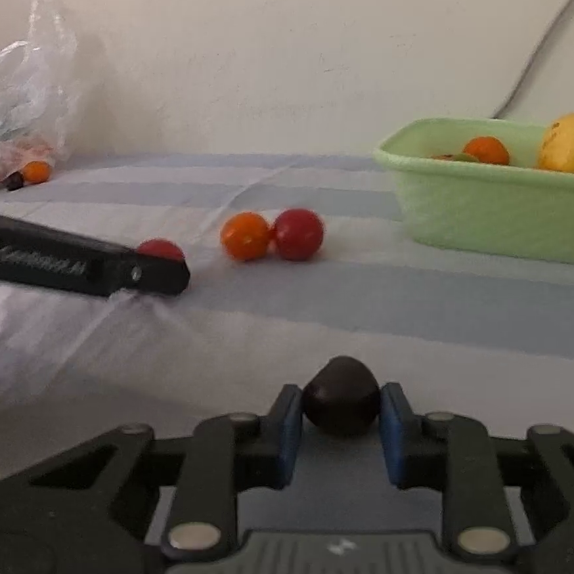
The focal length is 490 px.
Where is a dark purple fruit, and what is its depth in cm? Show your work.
Position in the image: (341, 397)
Edge pixels: (318, 428), (370, 371)
Size in pixels = sqrt((370 - 318)^2 + (428 - 371)^2) = 77 px
True size: about 2.3 cm
Distance = focal length * true size / size in pixels = 490 * 2.3 / 77 = 14.6 cm
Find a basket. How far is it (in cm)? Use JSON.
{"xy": [520, 213], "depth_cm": 24.0}
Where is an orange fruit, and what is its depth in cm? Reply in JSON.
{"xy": [37, 171], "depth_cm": 48.7}
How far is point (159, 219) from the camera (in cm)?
34.2
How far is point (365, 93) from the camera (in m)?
0.465
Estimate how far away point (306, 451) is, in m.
0.143
